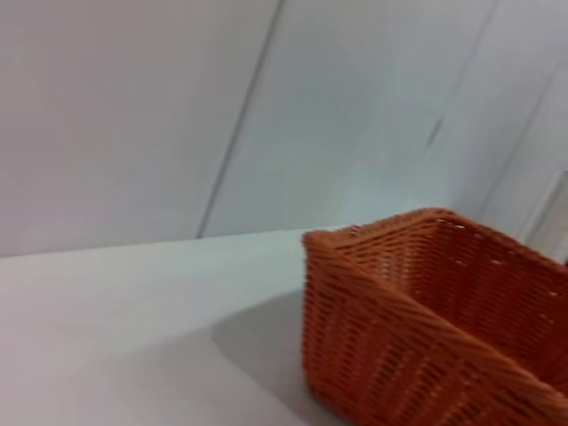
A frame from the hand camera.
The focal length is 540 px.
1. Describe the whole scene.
A reddish-orange woven basket sits on a plain white surface, partly cut off at the right side of the view. Behind it are pale, smooth panels with a dark seam between them. The basket casts a soft shadow on the surface to its left.
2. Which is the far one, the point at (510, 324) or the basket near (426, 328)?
My answer is the point at (510, 324).
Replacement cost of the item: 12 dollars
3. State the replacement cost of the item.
12 dollars
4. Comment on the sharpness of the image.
Slightly blurry and soft
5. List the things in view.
Woven basket, white surface, pale wall panels
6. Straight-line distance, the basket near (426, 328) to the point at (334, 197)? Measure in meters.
The distance is about 0.380 m.
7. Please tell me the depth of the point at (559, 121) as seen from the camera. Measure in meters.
That's 1.164 m.
